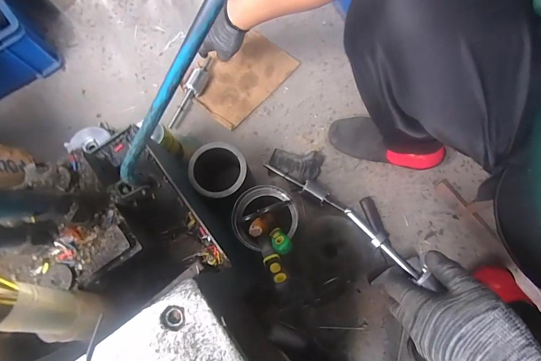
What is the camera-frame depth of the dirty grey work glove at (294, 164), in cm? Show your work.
Edge pixels: (264, 164), (321, 168)
Physical span parallel to the image plane ≈ 13.9 cm
Apparent span = √((321 − 264)² + (168 − 164)²) = 57 px
Focal length ≈ 300 px
Distance from the camera = focal length × physical span ÷ apparent span = 300 × 13.9 ÷ 57 = 73.2 cm
